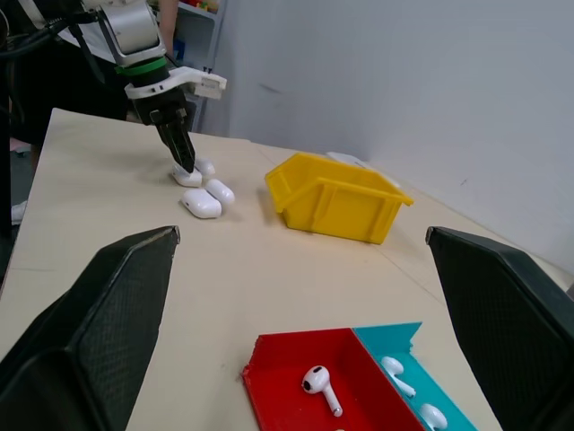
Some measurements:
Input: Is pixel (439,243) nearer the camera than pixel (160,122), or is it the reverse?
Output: pixel (439,243)
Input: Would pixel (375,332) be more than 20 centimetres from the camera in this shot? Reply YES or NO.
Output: YES
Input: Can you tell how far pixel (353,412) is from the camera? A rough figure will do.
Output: 22 centimetres
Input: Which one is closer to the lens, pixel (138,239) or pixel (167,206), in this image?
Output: pixel (138,239)
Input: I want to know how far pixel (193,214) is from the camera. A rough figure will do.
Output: 41 centimetres
